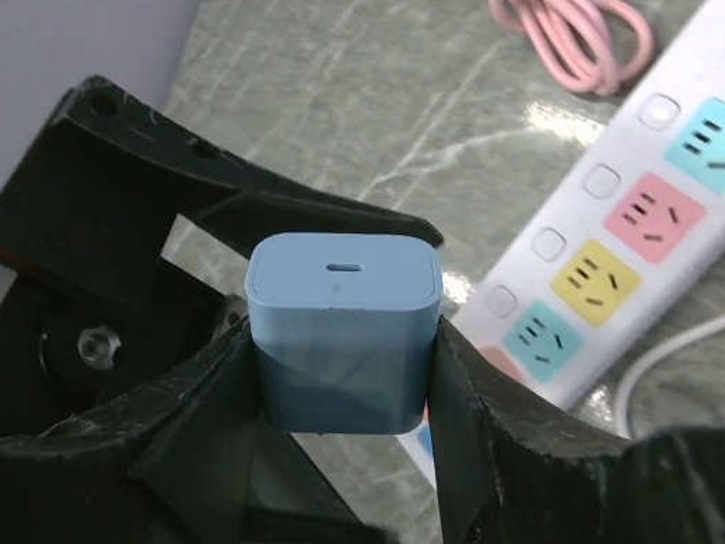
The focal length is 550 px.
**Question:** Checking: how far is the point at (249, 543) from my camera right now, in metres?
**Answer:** I'd estimate 0.128 metres.

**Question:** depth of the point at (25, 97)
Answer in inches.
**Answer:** The camera is 23.2 inches from the point at (25, 97).

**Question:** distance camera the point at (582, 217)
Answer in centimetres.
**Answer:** That's 28.5 centimetres.

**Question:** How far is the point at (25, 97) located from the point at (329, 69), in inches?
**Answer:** roughly 14.3 inches

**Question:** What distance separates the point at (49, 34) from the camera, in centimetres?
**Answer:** Depth: 57.2 centimetres.

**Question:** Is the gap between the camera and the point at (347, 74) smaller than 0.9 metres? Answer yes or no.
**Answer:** Yes

